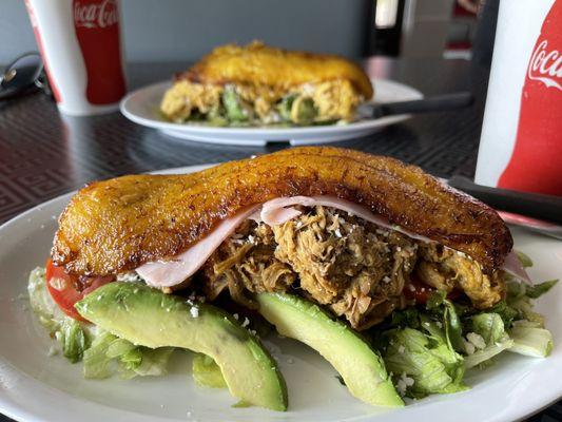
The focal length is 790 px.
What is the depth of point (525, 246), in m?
0.353
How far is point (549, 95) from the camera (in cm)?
35.2
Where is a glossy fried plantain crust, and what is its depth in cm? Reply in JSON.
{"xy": [241, 185], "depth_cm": 30.0}
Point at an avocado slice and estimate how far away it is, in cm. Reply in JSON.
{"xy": [191, 334], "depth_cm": 28.9}
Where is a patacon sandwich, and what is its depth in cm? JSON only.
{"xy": [291, 277], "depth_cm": 29.9}
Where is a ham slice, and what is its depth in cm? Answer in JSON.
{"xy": [272, 217], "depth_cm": 29.5}
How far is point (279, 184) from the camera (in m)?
0.296
